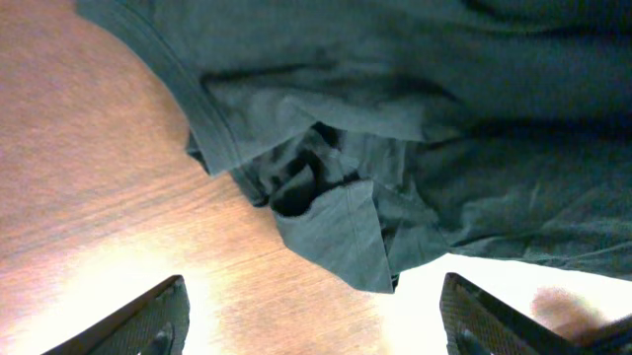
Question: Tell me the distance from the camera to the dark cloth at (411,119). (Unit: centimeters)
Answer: 28.6

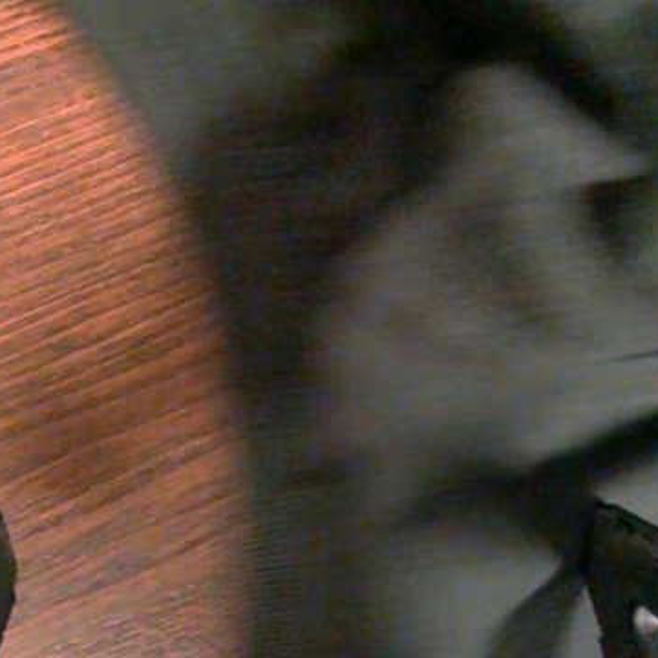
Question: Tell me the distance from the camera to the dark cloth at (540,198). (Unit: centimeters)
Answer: 11.8

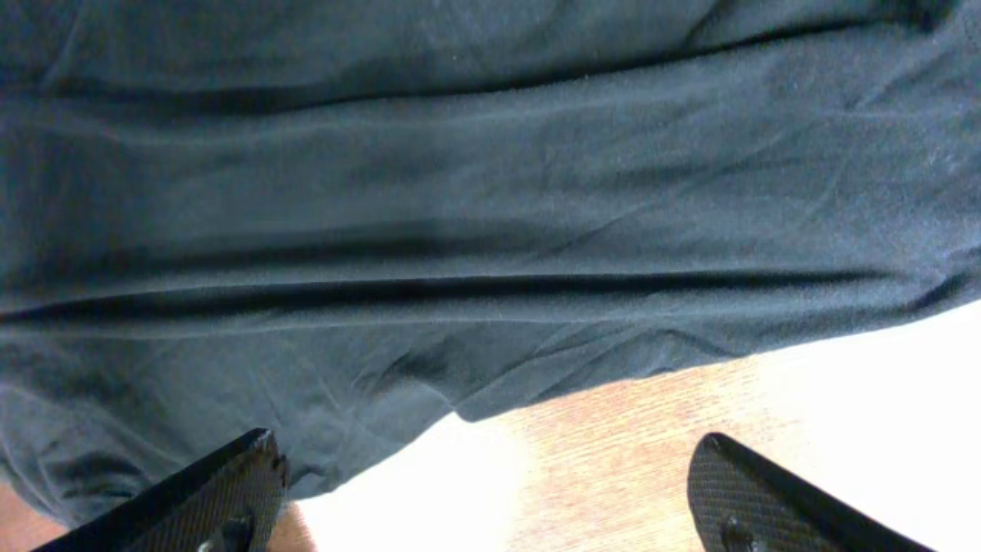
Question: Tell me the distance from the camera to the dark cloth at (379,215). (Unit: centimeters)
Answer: 24.2

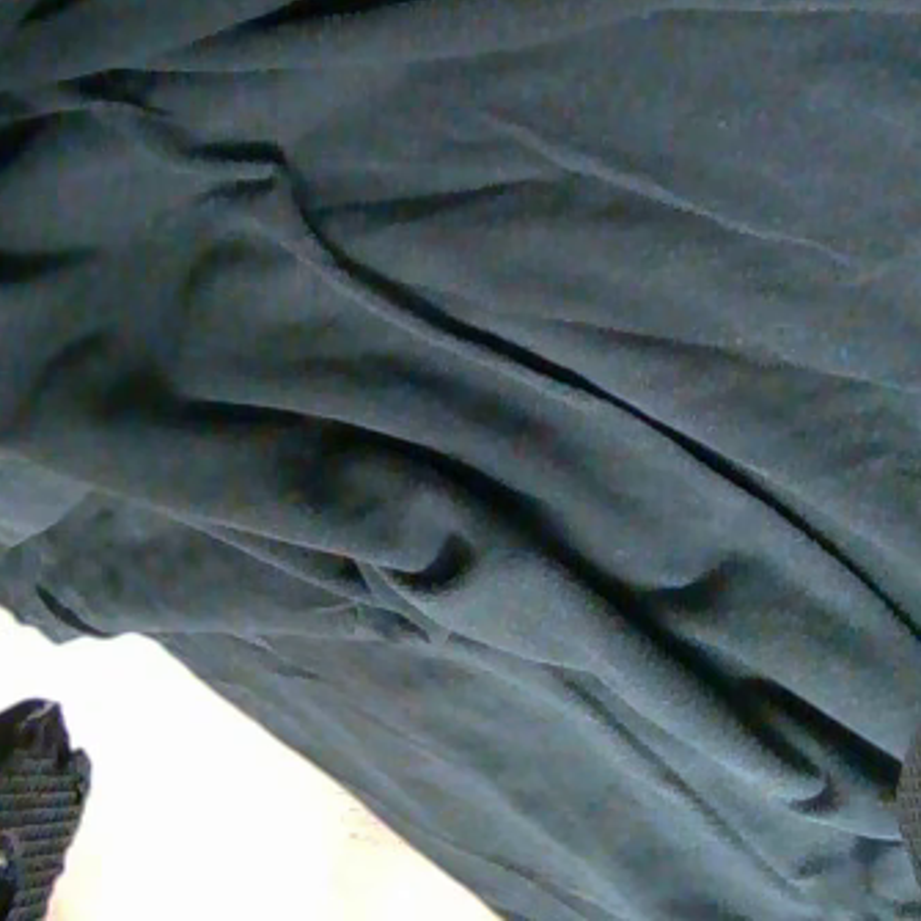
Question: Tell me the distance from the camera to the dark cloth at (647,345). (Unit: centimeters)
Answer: 21.0

